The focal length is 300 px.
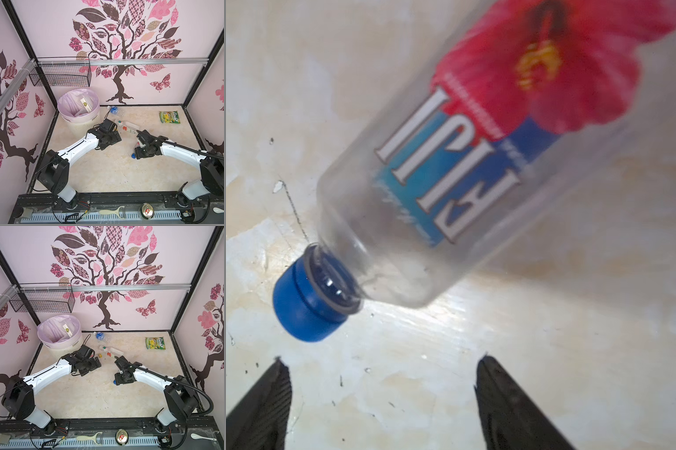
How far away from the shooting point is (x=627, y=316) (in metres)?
0.154

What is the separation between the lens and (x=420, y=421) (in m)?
0.165

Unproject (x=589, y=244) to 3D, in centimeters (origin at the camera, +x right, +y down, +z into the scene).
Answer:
(5.7, 0.7, 14.6)

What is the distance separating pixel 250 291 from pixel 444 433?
0.126 m

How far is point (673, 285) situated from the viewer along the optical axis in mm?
151

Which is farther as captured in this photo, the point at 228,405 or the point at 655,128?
the point at 228,405

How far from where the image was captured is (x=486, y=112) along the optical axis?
79mm

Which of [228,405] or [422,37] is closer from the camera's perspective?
[422,37]

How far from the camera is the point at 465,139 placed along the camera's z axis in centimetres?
8.0

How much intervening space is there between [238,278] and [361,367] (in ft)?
0.264

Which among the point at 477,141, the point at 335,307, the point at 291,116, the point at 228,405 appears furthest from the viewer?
the point at 228,405

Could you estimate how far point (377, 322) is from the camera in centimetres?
15.1

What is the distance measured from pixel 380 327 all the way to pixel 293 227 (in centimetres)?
6.6

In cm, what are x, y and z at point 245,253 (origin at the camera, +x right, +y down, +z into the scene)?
(-10.9, 1.5, 13.9)

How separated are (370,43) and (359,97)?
0.070 feet

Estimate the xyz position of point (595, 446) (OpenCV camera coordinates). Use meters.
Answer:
(0.066, 0.099, 0.169)

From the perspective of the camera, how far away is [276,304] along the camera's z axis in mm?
102

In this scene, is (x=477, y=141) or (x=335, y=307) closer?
(x=477, y=141)

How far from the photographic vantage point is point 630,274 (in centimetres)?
15.0

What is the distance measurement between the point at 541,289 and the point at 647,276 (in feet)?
0.139

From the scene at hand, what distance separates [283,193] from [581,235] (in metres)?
0.139

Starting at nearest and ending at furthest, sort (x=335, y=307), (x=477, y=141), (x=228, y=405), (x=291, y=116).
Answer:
(x=477, y=141) < (x=335, y=307) < (x=291, y=116) < (x=228, y=405)

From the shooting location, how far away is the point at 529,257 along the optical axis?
146mm
